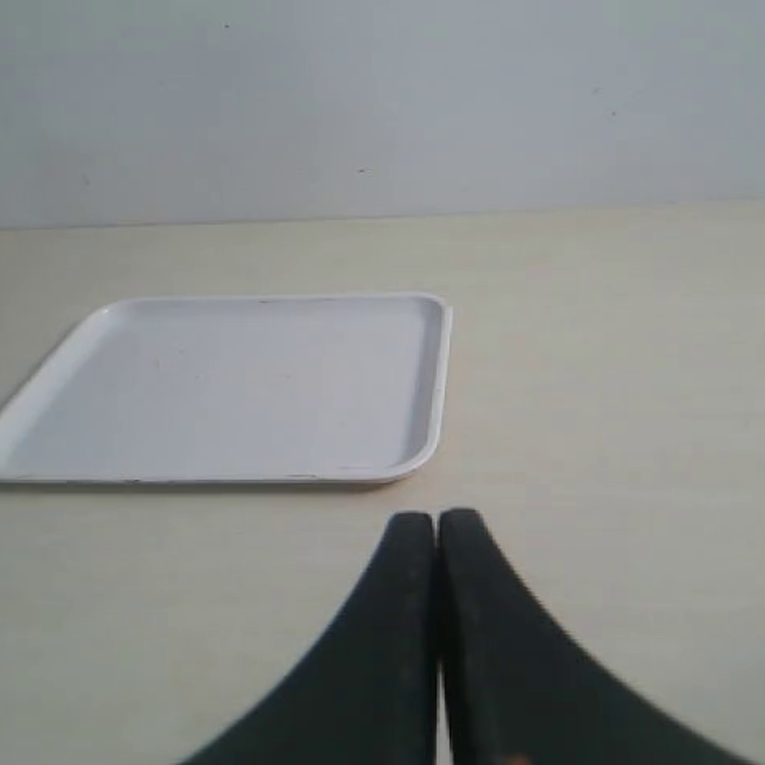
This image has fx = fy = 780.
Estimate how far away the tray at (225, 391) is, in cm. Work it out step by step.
Real size ≈ 25.9 cm
Edges: (23, 388), (443, 388)
Size in pixels = 443 - 23 = 420 px
Distance from the camera = focal length · real size / size in pixels = 780 · 25.9 / 420 = 48.1 cm
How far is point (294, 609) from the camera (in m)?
0.341
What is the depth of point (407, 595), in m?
0.091
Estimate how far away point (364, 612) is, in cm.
8.7
